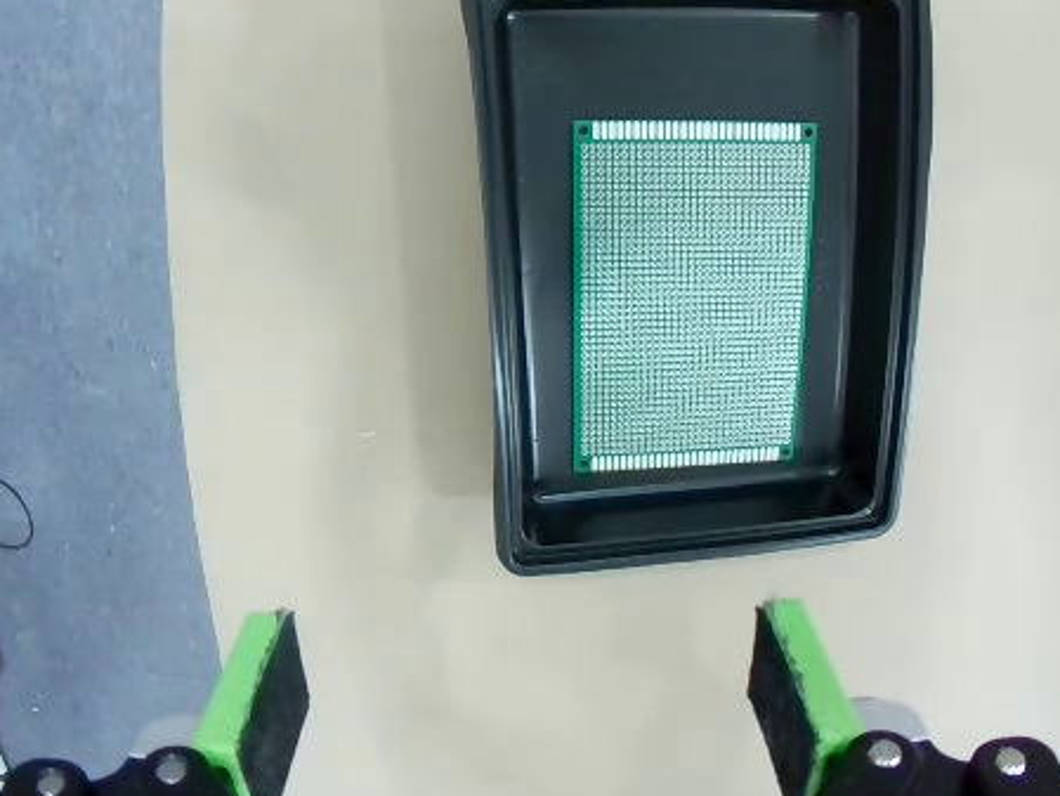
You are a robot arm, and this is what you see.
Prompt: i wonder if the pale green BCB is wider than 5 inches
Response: Nope.

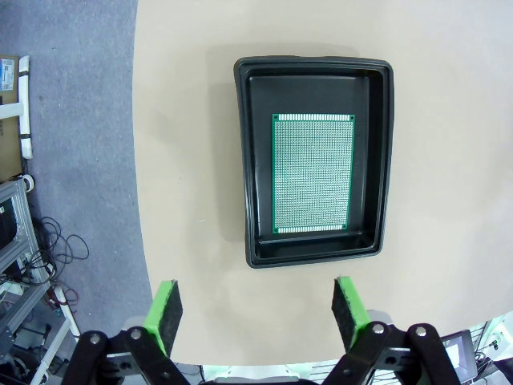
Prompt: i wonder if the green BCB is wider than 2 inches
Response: Yep.

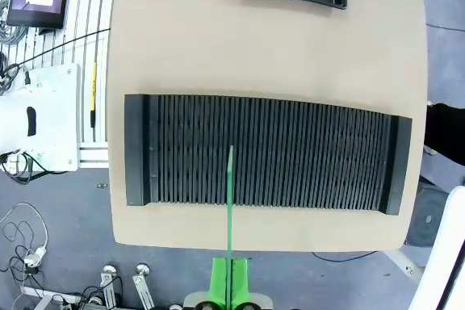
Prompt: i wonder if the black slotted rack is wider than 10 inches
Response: Nope.

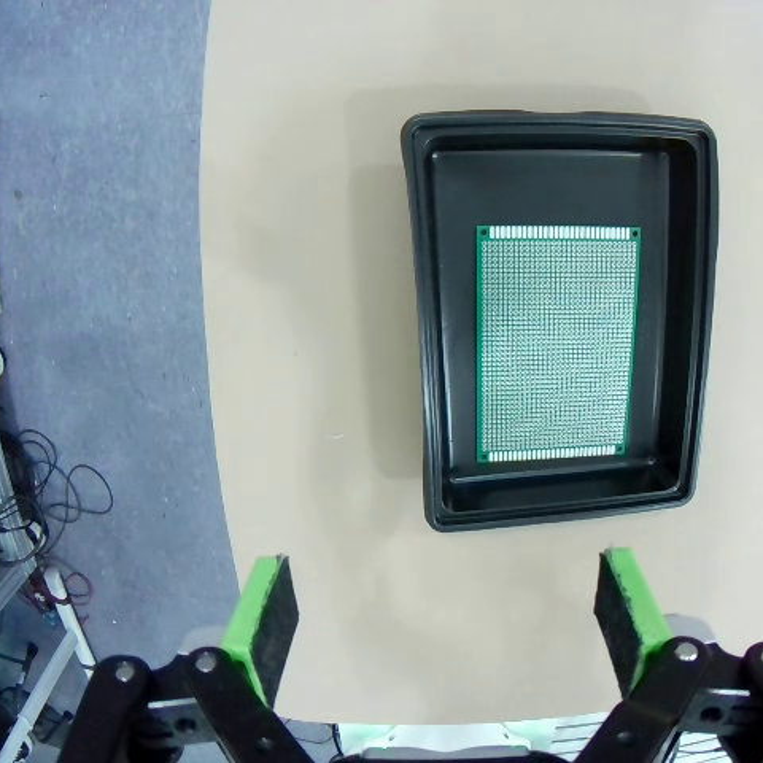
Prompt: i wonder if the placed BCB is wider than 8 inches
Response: Nope.

